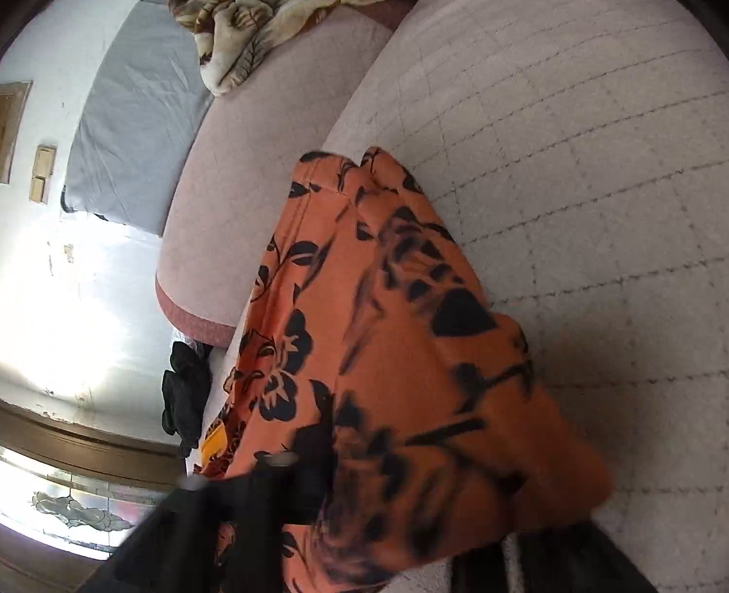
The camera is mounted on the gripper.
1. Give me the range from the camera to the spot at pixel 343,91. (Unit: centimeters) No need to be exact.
39 centimeters
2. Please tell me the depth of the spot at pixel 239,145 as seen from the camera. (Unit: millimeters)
414 millimeters
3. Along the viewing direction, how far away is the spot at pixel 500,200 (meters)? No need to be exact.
0.12 meters
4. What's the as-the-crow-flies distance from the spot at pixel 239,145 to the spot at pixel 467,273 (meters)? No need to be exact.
0.45 meters
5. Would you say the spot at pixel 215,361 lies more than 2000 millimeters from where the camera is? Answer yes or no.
No
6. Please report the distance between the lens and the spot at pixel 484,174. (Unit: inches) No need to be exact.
5 inches
